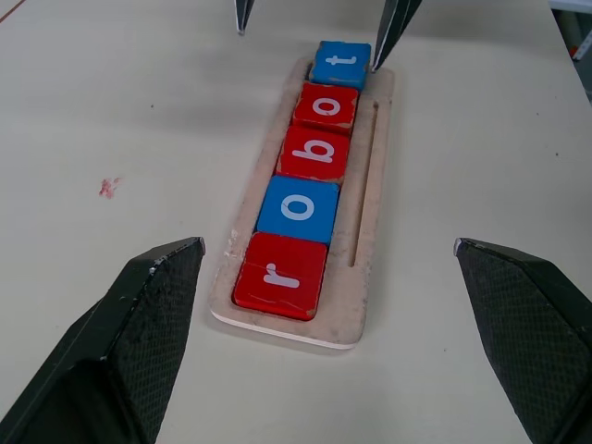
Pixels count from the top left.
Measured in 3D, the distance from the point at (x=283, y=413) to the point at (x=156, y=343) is seven centimetres.
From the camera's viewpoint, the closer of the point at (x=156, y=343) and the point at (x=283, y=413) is the point at (x=156, y=343).
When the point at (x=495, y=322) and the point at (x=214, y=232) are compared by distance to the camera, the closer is the point at (x=495, y=322).
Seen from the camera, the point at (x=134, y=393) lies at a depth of six centimetres.
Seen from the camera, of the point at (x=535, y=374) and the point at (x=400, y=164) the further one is the point at (x=400, y=164).
